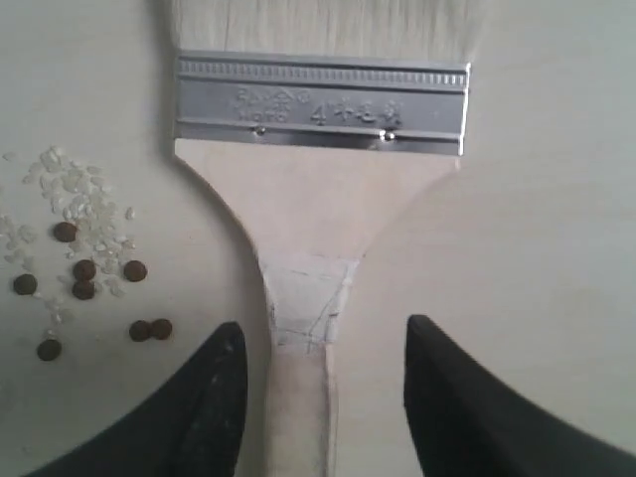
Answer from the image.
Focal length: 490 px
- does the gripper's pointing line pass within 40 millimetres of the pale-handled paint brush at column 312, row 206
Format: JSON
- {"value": true}
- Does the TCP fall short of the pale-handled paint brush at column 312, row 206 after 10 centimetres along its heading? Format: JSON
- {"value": false}
